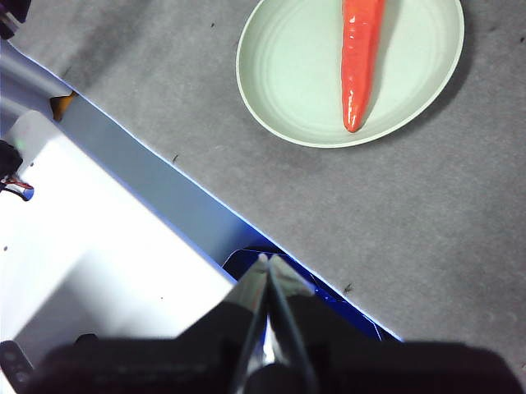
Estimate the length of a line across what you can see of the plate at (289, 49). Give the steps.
Physical span ≈ 18.8 cm
Opposite edges: (237, 73), (451, 73)
Span in the image = 451 - 237 = 214 px
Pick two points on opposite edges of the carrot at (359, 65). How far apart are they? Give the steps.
Physical span ≈ 2.8 cm
Opposite edges: (341, 65), (374, 66)
Span in the image = √((374 - 341)² + (66 - 65)²) = 33 px
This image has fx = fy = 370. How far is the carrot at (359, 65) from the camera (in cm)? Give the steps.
Distance = focal length × physical span / span in the image = 370 × 2.8 / 33 = 31.4 cm
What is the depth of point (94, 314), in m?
0.385
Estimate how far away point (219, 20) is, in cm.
41.3
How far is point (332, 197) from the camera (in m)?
0.324
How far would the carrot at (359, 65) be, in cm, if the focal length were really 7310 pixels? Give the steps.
Distance = focal length × physical span / span in the image = 7310 × 2.8 / 33 = 620.2 cm
